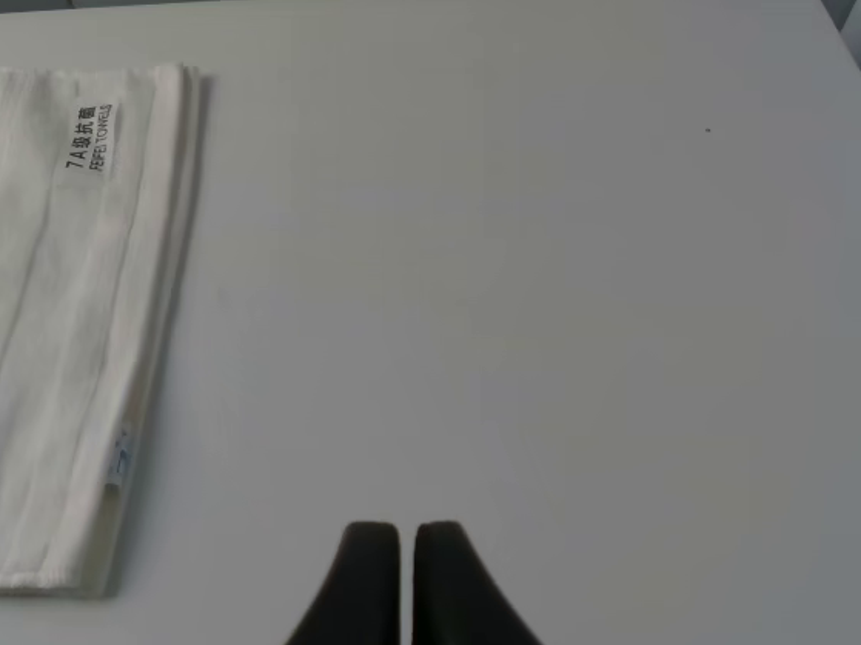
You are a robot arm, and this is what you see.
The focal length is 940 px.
Can I get the width of the tiny tag located at (88, 151)? Give it in millimetres. Leave out the unit.
26

